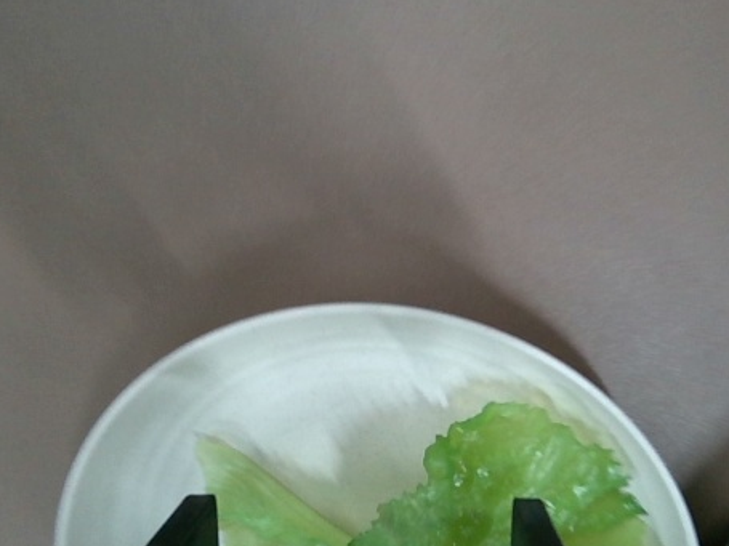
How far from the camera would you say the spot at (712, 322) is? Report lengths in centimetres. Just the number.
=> 20.6
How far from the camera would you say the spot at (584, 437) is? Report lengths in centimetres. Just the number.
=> 20.0
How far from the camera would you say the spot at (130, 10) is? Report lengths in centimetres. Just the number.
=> 21.1
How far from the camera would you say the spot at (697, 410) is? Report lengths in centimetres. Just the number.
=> 21.3
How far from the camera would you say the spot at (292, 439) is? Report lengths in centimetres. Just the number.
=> 22.7
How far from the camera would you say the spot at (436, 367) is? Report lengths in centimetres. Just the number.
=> 20.9
